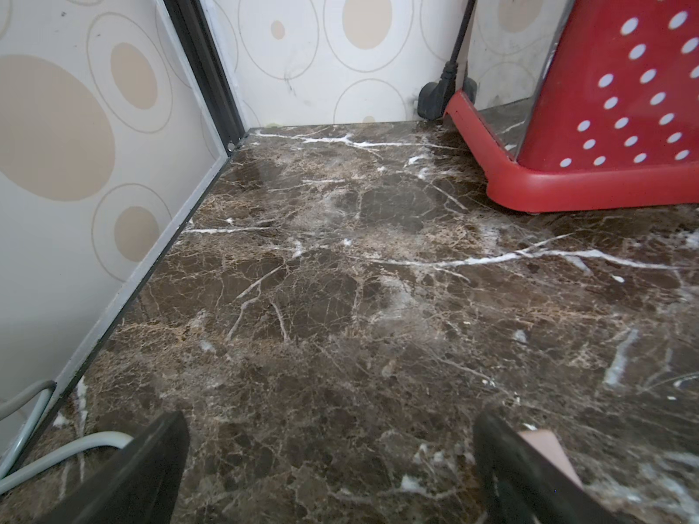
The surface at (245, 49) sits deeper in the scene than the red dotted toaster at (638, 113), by 7.5 inches.
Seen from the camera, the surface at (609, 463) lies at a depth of 5.9 inches.
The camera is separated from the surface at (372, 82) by 15.4 inches.
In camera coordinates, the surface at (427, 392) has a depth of 6.9 inches.
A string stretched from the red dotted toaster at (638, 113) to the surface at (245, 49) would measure 16.0 inches.
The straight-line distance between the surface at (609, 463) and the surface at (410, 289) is 5.0 inches.
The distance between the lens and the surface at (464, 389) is 6.9 inches.
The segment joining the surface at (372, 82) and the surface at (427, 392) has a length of 14.4 inches.
